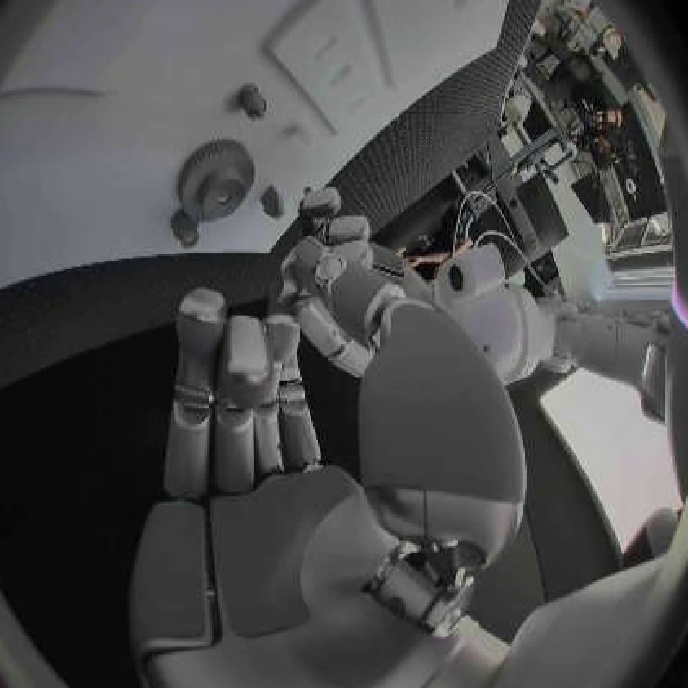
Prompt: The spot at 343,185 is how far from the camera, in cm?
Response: 27.8 cm

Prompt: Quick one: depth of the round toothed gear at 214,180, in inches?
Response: 4.6 in

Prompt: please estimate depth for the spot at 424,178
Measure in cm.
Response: 43.6 cm

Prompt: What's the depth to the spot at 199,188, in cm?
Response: 11.7 cm

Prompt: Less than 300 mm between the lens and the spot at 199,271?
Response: yes

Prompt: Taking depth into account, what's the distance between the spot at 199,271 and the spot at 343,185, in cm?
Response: 21.3 cm

